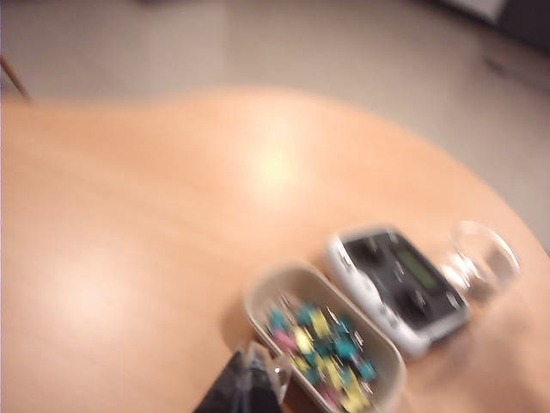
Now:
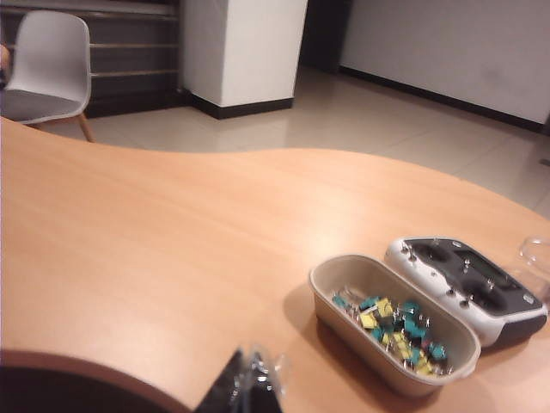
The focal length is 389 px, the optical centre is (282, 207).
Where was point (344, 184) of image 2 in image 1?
[285, 148]
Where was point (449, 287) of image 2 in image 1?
[381, 303]
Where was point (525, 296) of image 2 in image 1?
[451, 298]
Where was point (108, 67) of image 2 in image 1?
out of view
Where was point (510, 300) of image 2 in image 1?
[437, 308]
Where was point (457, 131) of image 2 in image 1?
[406, 31]
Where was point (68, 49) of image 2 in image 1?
out of view
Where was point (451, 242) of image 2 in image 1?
[387, 236]
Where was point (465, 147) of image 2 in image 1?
[412, 52]
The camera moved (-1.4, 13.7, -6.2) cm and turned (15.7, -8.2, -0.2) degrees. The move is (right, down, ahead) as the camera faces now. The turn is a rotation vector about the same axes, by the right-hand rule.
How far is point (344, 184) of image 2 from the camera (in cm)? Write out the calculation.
Match in image 1: (285, 148)
Lens distortion: small
Corrected for the turn = (285, 148) rotated by (-15.7, 8.2, 0.2) degrees = (341, 256)
Parallax in y = 256 − 184 = 72 px
Pixels from centre = 256 − 207 = 49 px
Depth = (focal length × move down − pixels from centre × move ahead) / parallax = (389 × 13.7 − 49 × (-6.2)) / 72 = (5329.3 − (-303.8)) / 72 = 5633.1 / 72 = 78.2 cm
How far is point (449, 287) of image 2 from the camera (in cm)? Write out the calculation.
Match in image 1: (381, 303)
Lens distortion: small
Corrected for the turn = (381, 303) rotated by (-15.7, 8.2, 0.2) degrees = (459, 437)
Parallax in y = 437 − 287 = 150 px
Pixels from centre = 437 − 207 = 230 px
Depth = (focal length × move down − pixels from centre × move ahead) / parallax = (389 × 13.7 − 230 × (-6.2)) / 150 = (5329.3 − (-1426)) / 150 = 6755.3 / 150 = 45.0 cm
